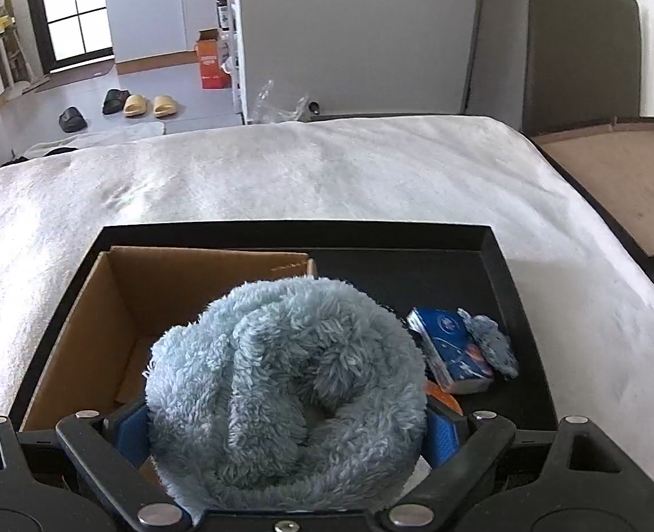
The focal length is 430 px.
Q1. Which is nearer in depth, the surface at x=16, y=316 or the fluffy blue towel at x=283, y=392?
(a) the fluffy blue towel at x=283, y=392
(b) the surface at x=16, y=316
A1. (a) the fluffy blue towel at x=283, y=392

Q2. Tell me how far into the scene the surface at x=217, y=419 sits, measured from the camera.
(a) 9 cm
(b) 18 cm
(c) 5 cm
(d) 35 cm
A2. (a) 9 cm

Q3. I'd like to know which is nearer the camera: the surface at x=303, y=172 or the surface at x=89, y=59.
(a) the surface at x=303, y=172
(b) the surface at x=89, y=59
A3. (a) the surface at x=303, y=172

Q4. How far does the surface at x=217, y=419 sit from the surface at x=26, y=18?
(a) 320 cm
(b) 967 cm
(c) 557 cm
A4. (a) 320 cm

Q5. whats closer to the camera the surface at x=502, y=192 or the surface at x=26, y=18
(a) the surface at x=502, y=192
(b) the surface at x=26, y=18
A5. (a) the surface at x=502, y=192

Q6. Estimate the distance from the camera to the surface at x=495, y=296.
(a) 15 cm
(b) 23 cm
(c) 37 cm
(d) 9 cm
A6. (c) 37 cm

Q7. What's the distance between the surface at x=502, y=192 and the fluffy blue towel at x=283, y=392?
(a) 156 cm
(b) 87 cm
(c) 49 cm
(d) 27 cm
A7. (c) 49 cm

